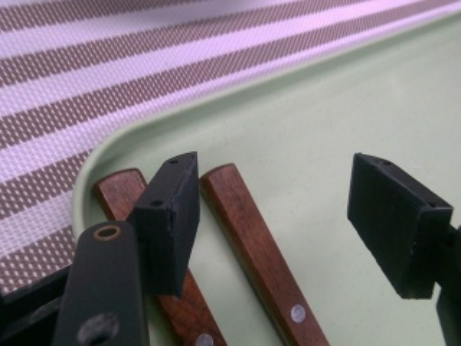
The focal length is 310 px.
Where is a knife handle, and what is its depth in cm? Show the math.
Pixel: (225, 191)
Edge pixels: (245, 269), (279, 252)
Span in pixels = √((279 − 245)² + (269 − 252)²) = 38 px
Physical span ≈ 1.4 cm
Distance = focal length × physical span / span in pixels = 310 × 1.4 / 38 = 11.4 cm
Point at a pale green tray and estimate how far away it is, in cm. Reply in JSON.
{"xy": [428, 100], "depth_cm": 21.7}
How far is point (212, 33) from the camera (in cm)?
16.3
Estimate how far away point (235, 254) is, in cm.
12.2
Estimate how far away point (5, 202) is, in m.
0.101
